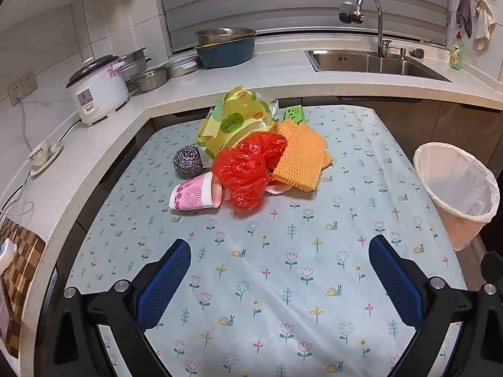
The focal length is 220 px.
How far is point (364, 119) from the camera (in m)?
0.524
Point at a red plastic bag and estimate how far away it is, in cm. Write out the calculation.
Location: (240, 169)
Edges: (217, 154), (272, 177)
Apparent size = √((272 − 217)² + (177 − 154)²) = 60 px
Real size ≈ 9.0 cm
Distance from the camera = focal length × real size / apparent size = 220 × 9.0 / 60 = 33.0 cm
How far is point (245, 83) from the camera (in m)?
0.618
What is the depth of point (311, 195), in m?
0.350
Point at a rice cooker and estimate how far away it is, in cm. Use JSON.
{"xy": [98, 90], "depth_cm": 54.8}
